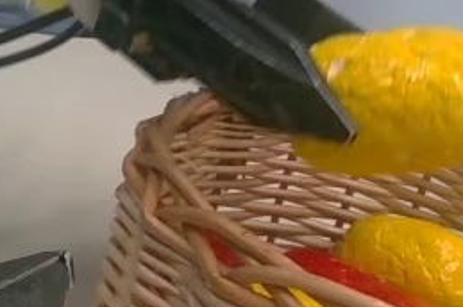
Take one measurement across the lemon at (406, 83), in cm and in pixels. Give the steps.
Physical size: about 4.2 cm
Endpoints: (403, 28), (411, 172)
Apparent size = sqrt((411 - 403)^2 + (172 - 28)^2) = 144 px
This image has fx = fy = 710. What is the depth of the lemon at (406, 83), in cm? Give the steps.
Distance = focal length * physical size / apparent size = 710 * 4.2 / 144 = 20.7 cm
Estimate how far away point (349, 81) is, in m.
0.199
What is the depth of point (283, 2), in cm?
26.5
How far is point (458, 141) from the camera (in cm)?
20.1
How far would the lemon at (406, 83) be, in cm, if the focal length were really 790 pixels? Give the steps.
Distance = focal length * physical size / apparent size = 790 * 4.2 / 144 = 23.0 cm
